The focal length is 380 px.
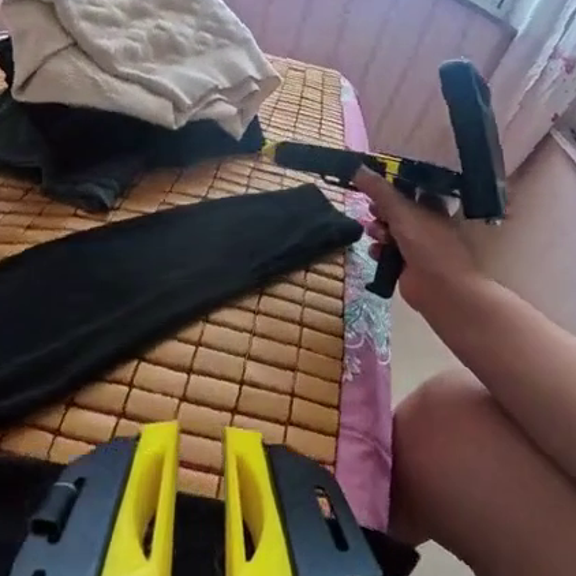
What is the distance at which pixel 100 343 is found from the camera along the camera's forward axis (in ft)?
0.772

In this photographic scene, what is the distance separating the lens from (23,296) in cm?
24.6

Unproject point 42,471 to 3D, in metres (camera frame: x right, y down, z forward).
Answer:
(-0.137, 0.095, 0.166)

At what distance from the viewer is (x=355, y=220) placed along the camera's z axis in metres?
0.407

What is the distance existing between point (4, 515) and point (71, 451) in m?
0.057

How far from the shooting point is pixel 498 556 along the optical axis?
20.7 centimetres

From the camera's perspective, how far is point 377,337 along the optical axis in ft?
1.137

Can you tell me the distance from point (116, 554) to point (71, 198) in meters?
0.350

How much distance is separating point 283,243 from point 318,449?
0.187 m

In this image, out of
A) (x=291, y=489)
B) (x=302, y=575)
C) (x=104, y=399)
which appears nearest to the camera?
(x=302, y=575)

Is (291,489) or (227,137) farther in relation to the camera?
(227,137)

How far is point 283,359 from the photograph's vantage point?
10.99 inches

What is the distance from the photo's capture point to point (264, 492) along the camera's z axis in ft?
0.275

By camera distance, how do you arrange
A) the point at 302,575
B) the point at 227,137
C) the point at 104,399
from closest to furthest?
the point at 302,575 < the point at 104,399 < the point at 227,137

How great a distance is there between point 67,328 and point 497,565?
353 millimetres

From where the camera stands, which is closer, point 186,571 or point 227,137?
point 186,571

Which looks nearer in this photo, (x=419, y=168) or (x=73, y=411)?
(x=73, y=411)

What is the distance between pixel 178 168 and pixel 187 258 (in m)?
0.150

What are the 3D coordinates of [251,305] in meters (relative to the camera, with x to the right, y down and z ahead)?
(-0.028, 0.013, 0.306)

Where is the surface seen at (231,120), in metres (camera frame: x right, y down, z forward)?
(-0.054, -0.187, 0.419)

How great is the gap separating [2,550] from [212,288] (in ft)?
0.764

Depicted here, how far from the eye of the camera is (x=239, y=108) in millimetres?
432

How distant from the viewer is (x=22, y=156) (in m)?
0.344
